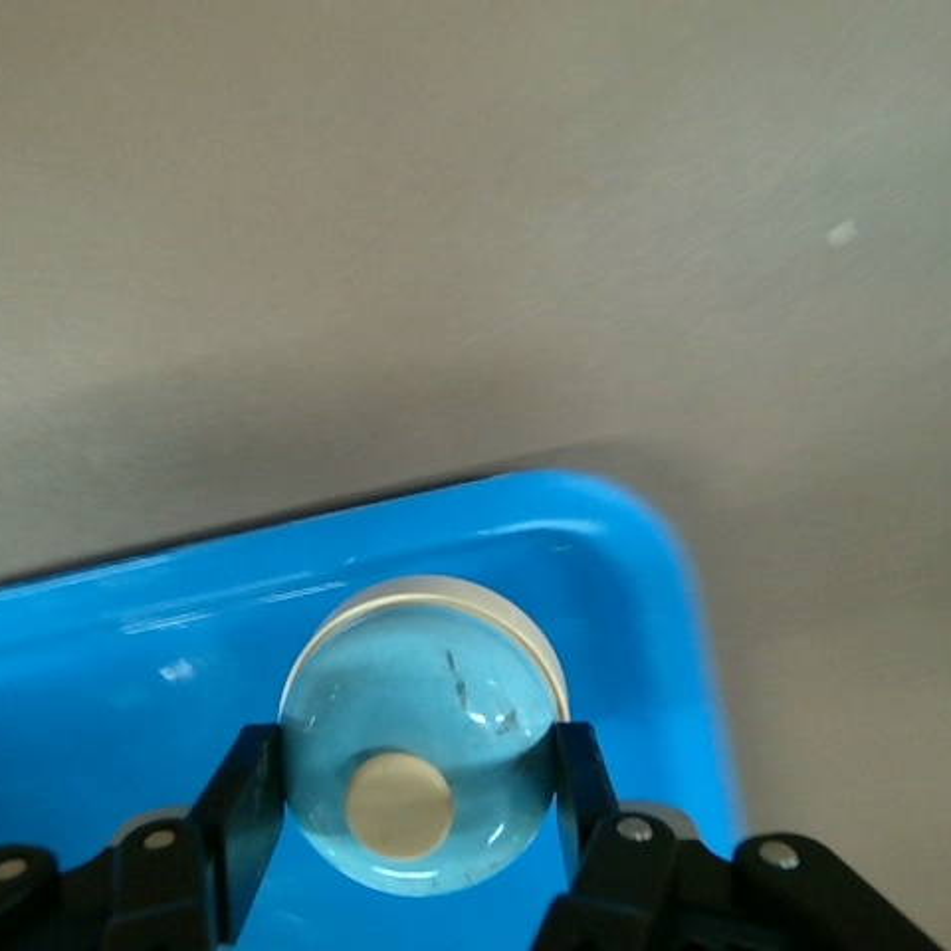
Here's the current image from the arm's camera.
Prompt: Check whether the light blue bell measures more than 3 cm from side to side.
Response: Yes.

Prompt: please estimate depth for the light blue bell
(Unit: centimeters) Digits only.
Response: 14

